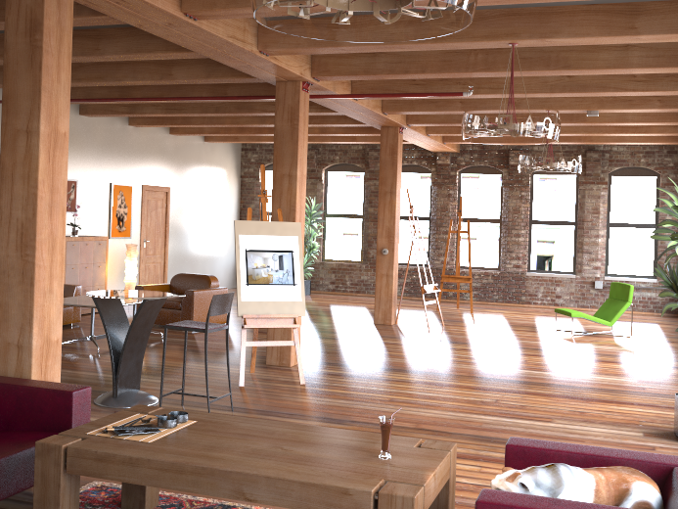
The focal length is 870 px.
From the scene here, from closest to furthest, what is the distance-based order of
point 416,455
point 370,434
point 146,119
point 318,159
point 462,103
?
1. point 416,455
2. point 370,434
3. point 462,103
4. point 146,119
5. point 318,159

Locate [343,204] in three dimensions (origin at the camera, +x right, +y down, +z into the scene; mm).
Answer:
(104, -1109, 18998)

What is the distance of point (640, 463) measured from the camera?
3.88 m

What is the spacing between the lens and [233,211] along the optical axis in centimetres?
1922

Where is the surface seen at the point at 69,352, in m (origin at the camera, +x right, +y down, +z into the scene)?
(-3.03, 1.11, 9.70)

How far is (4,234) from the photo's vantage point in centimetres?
518

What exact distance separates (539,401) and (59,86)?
5.15 metres

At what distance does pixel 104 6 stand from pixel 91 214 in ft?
27.1

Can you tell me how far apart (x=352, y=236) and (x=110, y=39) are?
11087 mm

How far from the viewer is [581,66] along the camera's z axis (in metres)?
8.36

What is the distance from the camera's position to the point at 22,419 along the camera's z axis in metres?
4.90

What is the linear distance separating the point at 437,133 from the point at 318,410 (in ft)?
27.4

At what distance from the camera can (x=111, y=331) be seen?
7201 millimetres

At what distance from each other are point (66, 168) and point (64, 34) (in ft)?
2.72

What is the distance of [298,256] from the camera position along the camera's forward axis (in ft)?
28.4

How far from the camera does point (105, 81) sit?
32.7 feet

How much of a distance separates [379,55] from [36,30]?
454 centimetres

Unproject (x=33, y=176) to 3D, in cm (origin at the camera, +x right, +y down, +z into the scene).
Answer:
(-183, -47, 511)

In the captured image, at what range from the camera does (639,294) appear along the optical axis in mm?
17043

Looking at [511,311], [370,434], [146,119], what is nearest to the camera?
[370,434]

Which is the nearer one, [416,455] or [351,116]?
[416,455]

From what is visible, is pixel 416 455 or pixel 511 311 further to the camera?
pixel 511 311

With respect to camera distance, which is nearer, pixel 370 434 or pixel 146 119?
pixel 370 434
